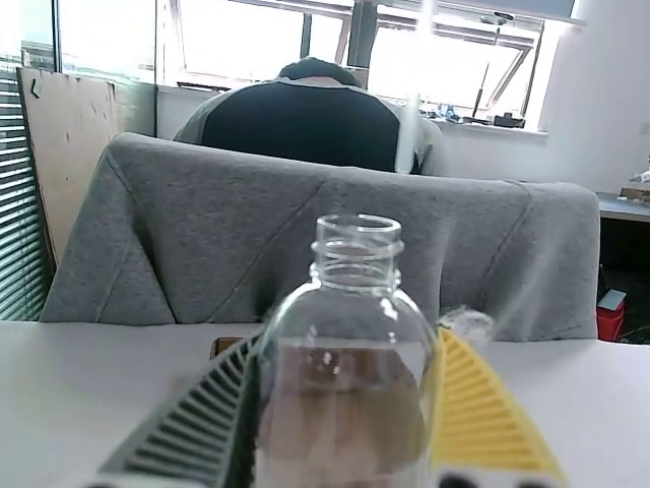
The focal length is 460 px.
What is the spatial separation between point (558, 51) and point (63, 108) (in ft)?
6.61

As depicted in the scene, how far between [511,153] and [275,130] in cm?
183.0

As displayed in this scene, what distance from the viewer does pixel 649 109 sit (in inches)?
86.69

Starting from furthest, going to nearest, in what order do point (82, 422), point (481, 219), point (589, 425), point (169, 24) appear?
point (169, 24)
point (481, 219)
point (589, 425)
point (82, 422)

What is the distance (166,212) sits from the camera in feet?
1.34

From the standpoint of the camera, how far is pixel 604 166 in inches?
89.94

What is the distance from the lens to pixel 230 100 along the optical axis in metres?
0.71

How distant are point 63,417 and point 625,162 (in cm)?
263.4

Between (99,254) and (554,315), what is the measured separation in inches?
19.04

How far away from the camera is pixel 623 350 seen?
20.46 inches

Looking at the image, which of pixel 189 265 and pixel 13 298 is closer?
pixel 189 265

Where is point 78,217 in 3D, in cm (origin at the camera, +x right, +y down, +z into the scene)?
(-22.6, -2.6, 41.9)

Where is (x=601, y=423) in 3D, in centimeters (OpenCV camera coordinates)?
(23.3, 15.1, 38.9)

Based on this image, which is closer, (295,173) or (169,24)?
(295,173)

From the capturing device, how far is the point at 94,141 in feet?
3.88

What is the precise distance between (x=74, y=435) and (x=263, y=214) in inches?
8.54

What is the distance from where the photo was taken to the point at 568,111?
217.3cm

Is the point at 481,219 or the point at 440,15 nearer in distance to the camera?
the point at 481,219

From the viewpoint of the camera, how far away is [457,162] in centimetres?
221.7

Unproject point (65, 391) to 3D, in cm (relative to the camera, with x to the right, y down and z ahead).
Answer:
(-20.6, 11.5, 36.3)

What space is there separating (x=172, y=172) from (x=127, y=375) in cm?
17.6

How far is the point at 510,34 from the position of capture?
2071 mm

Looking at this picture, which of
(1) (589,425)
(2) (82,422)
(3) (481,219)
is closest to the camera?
(2) (82,422)
